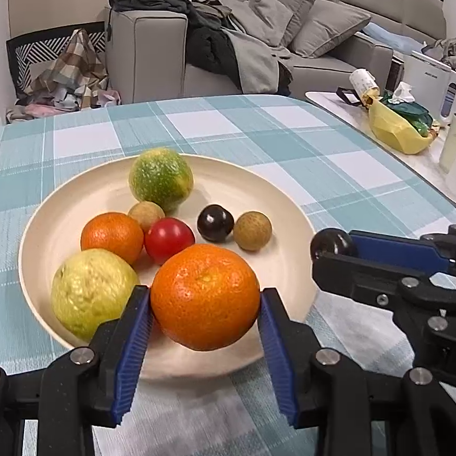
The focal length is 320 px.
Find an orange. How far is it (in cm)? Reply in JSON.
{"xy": [206, 290], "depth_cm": 10.7}
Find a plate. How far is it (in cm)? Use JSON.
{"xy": [281, 264], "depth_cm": 23.5}
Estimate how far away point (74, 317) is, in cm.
14.0
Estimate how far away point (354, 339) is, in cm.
18.8
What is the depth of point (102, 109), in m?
0.453
